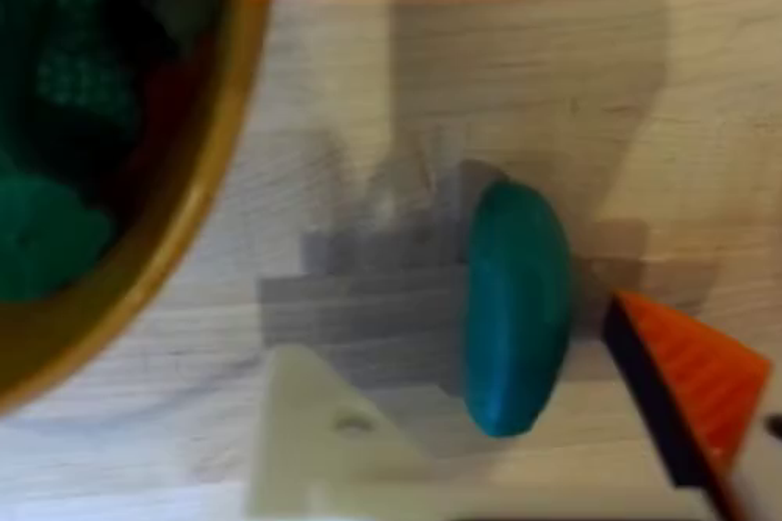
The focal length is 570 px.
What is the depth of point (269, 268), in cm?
17.6
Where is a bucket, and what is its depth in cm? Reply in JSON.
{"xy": [110, 294], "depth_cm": 6.8}
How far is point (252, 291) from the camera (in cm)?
18.0
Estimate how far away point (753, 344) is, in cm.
21.7
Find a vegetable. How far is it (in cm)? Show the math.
Location: (515, 307)
Edge pixels: (466, 306), (571, 311)
Apparent span = √((571 − 466)² + (311 − 306)²) = 105 px
True span ≈ 2.9 cm
Depth = focal length × true span / apparent span = 570 × 2.9 / 105 = 15.7 cm
